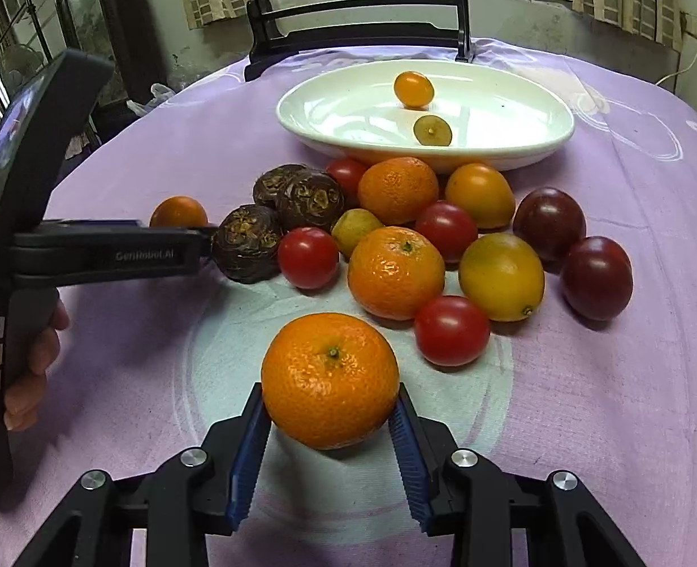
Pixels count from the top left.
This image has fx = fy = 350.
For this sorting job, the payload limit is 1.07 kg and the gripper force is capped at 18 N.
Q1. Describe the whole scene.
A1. A table with a light purple cloth holds a cluster of orange, red, yellow and dark fruits, along with some dark wrinkled round items. Behind them is a white dish with two small fruits on it, and a dark chair stands at the far side. In front, two gripper jaws are around an orange citrus fruit, and a hand holds another black device on the left.

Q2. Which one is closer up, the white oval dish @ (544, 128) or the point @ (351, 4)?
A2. The white oval dish

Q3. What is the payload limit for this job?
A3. The payload limit is 1.07 kg.

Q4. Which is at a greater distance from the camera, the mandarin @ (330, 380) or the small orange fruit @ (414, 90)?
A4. The small orange fruit

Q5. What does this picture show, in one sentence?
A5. A gripper is closed around an orange citrus fruit at a table with assorted fruits and a white dish.

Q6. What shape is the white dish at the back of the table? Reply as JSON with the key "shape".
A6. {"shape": "oval"}

